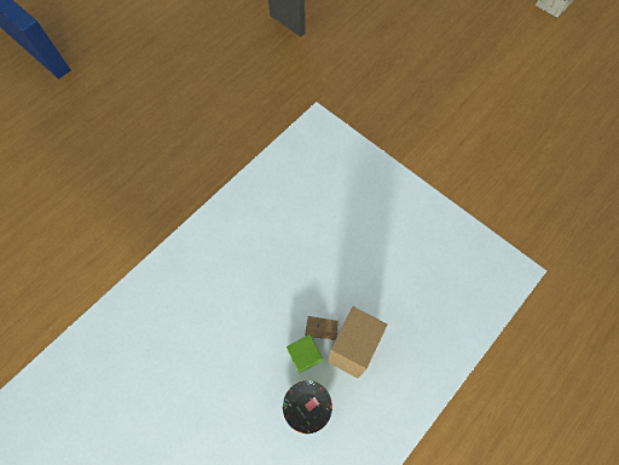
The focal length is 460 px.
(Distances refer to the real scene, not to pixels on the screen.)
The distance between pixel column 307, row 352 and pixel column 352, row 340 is 0.161 meters.
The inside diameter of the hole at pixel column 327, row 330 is 0.023 meters.
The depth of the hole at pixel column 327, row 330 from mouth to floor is 0.003 meters.
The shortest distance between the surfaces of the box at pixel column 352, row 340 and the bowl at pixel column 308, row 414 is 0.053 meters.
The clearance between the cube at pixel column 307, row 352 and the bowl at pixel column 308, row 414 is 0.019 meters.
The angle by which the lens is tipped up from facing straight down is 22°.
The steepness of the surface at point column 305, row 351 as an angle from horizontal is 0°.
